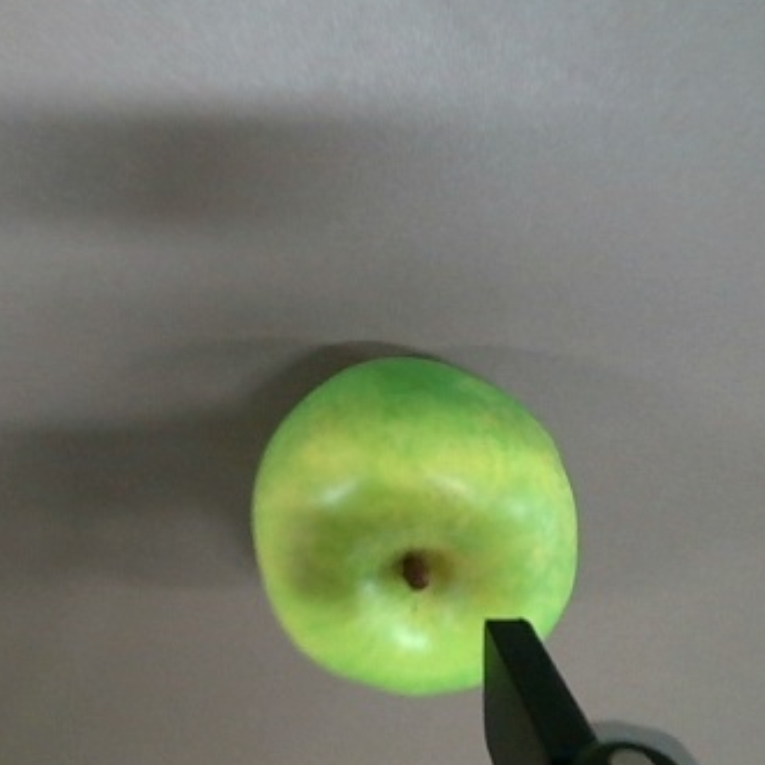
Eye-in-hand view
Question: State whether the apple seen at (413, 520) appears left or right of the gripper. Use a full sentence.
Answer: For alignment with the apple seen at (413, 520), the direction of travel is right.

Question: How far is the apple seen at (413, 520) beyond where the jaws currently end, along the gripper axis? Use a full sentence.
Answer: The forward distance from the fingertips along the gripper's axis to the apple seen at (413, 520) is 1.6 in.

